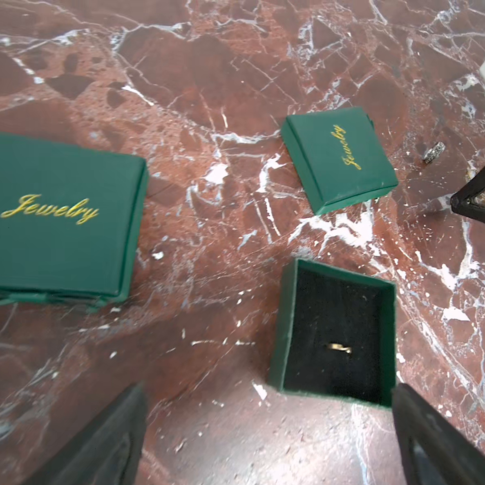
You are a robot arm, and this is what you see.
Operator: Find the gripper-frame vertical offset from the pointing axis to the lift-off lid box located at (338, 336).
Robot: The gripper's vertical error to the lift-off lid box located at (338, 336), expressed in its own frame, is 6.0 centimetres down.
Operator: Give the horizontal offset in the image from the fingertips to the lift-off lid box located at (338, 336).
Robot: Centering the tool tip on the lift-off lid box located at (338, 336) calls for a sideways translation of 4.8 centimetres right.
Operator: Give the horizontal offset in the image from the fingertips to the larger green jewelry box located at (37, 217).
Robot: Centering the tool tip on the larger green jewelry box located at (37, 217) calls for a sideways translation of 12.9 centimetres left.
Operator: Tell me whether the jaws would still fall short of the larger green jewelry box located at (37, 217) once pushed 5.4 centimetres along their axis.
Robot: Yes
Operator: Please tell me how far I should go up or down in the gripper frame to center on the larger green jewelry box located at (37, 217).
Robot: The gripper's vertical error to the larger green jewelry box located at (37, 217), expressed in its own frame, is 3.2 centimetres up.
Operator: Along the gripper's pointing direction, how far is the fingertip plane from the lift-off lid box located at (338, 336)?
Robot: In the gripper's forward direction, the gap from the tips to the lift-off lid box located at (338, 336) measures 8.9 centimetres.
